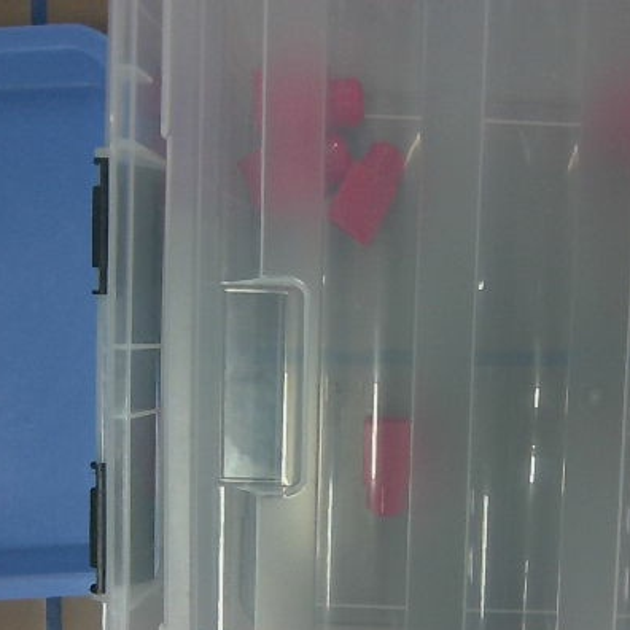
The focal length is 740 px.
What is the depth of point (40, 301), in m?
0.46
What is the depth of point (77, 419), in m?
0.46
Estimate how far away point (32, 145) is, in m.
0.45
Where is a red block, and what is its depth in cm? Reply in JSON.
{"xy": [360, 207], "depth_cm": 30.1}
